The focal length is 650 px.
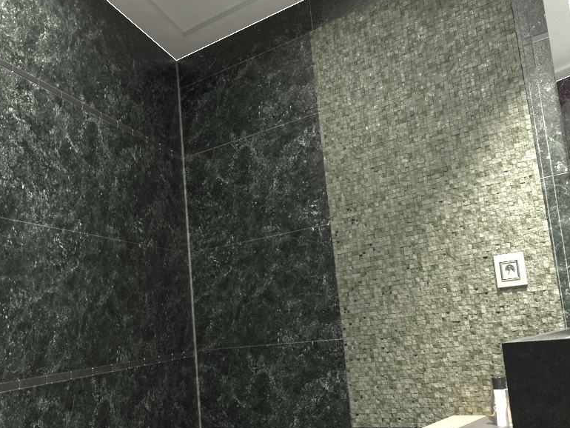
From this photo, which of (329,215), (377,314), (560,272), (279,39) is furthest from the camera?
(279,39)

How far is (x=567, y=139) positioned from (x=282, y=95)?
1.54m

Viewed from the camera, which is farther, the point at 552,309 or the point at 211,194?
the point at 211,194

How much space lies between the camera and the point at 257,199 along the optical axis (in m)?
3.45

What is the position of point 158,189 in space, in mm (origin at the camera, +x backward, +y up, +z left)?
(-3505, 127, 666)

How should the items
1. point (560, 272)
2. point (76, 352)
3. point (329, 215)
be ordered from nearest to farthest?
point (560, 272), point (76, 352), point (329, 215)

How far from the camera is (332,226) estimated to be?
122 inches

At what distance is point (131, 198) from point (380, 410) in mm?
1542

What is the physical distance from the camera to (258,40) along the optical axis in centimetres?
353

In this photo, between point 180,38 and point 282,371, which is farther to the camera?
point 180,38

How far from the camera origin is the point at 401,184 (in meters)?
2.86

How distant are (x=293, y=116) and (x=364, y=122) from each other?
0.45 meters

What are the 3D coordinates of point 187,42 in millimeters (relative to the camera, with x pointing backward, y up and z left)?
(-3751, 975, 547)

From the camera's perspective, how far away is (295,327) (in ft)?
10.6

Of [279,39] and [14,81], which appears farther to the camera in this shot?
[279,39]

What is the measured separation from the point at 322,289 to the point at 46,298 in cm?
124

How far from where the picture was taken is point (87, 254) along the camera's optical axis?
2.78 m

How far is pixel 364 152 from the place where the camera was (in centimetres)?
301

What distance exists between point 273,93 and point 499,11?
1272 mm

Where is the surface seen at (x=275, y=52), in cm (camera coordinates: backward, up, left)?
(-344, 85, 4)

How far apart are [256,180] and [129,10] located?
106cm

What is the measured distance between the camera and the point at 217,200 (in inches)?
144

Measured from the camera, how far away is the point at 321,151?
3187 mm
